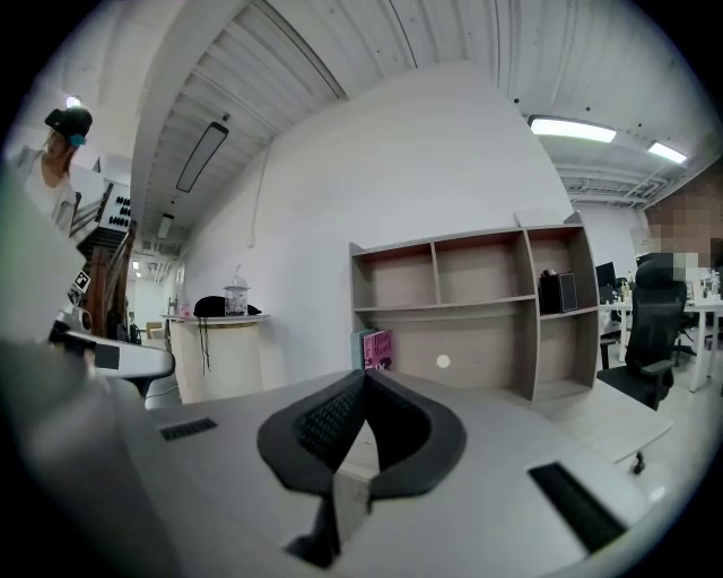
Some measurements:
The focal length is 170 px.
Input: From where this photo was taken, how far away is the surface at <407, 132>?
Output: 0.744 m
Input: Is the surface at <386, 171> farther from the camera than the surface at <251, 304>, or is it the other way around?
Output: the surface at <251, 304>
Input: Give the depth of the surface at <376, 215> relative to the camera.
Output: 0.779 m
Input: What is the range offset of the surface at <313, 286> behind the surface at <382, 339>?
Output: 0.273 m
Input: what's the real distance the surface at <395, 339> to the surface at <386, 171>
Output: 0.815 m
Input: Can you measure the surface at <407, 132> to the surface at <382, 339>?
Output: 1.073 m
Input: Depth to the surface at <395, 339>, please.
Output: 0.684 m
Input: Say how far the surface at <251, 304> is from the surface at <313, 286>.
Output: 0.665 m
